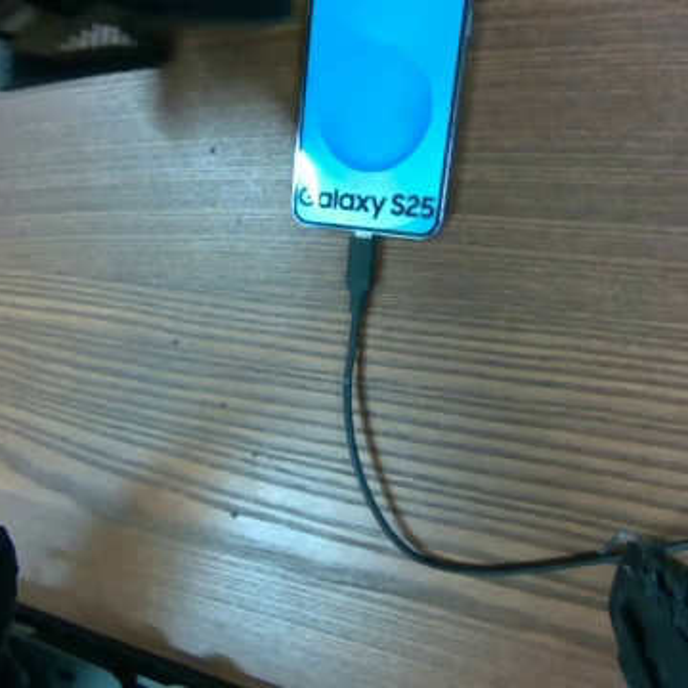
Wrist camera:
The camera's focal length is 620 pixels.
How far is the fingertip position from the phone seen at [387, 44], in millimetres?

225 mm.

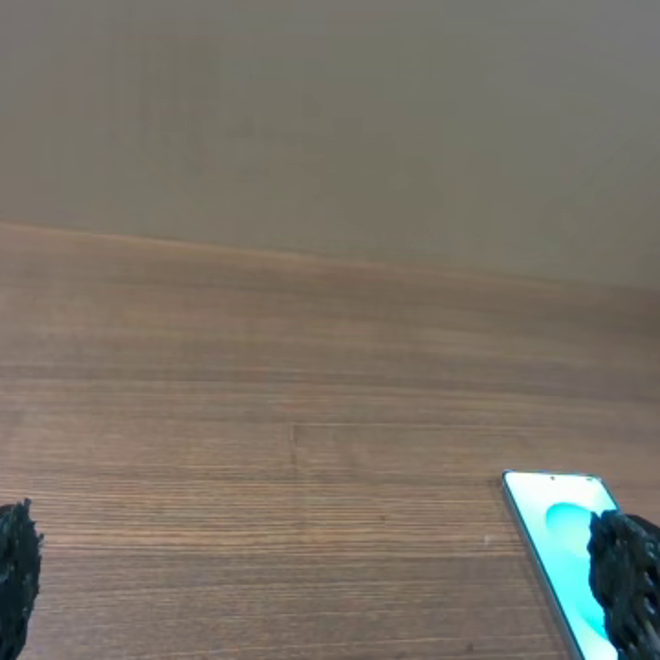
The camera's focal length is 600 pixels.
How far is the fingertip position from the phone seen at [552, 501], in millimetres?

307 mm.

